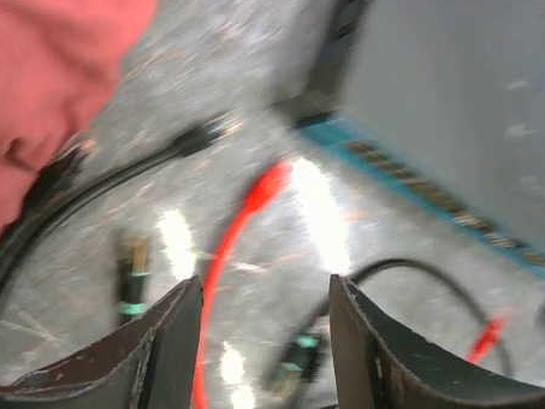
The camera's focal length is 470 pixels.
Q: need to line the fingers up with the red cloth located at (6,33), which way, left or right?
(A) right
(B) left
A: (B) left
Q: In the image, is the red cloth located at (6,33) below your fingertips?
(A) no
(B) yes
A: (A) no
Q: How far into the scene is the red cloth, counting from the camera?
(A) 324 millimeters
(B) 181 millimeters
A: (B) 181 millimeters
